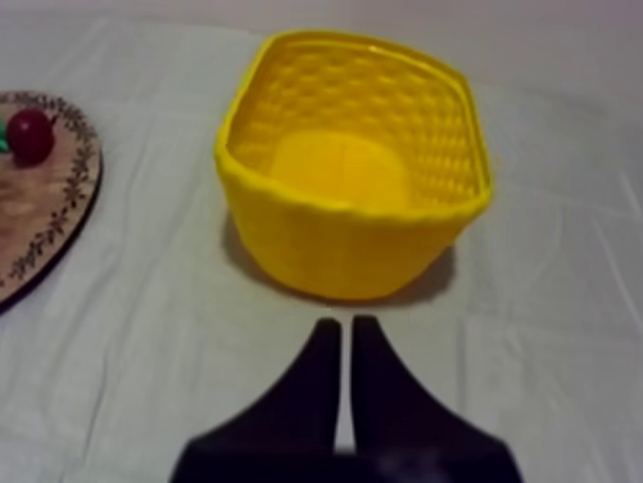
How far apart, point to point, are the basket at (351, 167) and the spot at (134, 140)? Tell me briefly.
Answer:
About 21 cm apart.
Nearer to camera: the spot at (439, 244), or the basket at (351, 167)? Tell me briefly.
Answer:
The spot at (439, 244) is closest.
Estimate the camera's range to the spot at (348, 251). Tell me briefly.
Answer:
The spot at (348, 251) sits about 30 cm away.
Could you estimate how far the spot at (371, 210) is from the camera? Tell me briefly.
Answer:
Close to 27 cm.
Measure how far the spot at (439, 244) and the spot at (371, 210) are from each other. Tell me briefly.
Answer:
Roughly 6 cm in a straight line.
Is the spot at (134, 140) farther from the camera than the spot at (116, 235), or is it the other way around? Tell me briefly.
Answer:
It's the spot at (134, 140).
